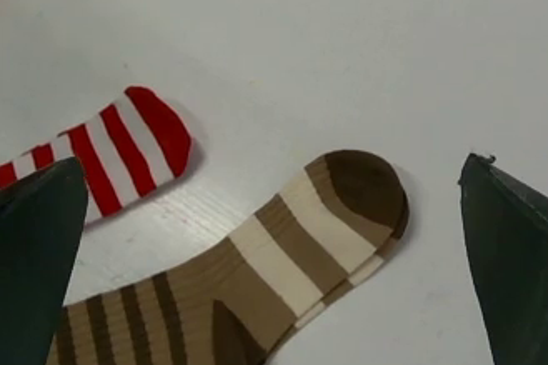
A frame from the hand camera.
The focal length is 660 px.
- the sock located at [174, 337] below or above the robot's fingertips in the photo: below
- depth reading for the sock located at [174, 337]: 43.2 centimeters
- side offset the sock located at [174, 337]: left: 7.4 centimeters
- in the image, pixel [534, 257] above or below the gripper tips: below
